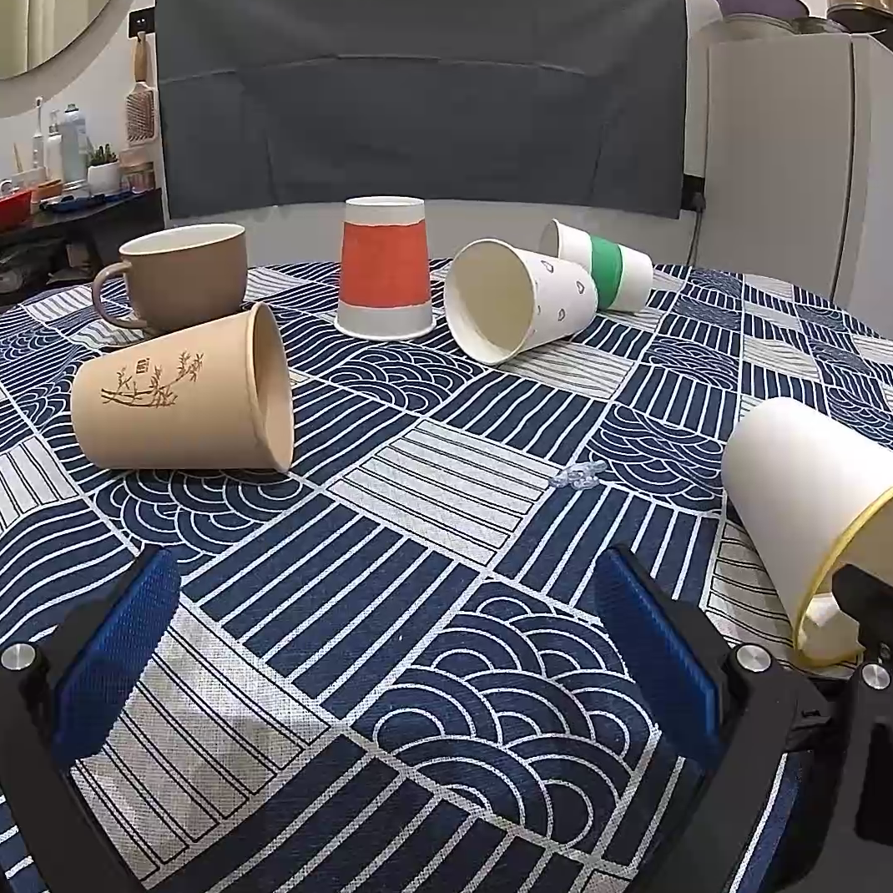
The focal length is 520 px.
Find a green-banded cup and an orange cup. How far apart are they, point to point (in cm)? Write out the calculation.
Green-banded cup: pixel (602, 267), depth ≈ 37.4 cm
Orange cup: pixel (385, 267), depth ≈ 32.7 cm
Offset in the image plane ≈ 17.3 cm
Depth offset = 37.4 − 32.7 = 4.7 cm
Total distance = √(offset in the image plane² + depth offset²) = √(17.3² + 4.7²) = 17.9 cm
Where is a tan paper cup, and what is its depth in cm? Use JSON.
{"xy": [184, 396], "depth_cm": 18.0}
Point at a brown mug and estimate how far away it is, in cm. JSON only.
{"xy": [184, 276], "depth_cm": 32.9}
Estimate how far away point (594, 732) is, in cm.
11.1
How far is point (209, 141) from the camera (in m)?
0.90
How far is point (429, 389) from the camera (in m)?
0.28
